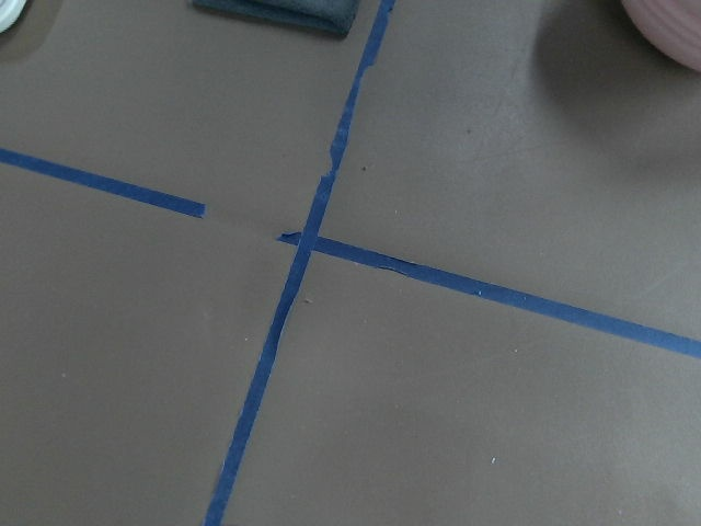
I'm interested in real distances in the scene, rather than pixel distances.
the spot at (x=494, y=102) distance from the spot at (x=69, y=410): 32 cm.
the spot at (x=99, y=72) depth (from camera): 34 cm.
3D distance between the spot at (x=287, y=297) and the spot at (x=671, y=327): 22 cm.
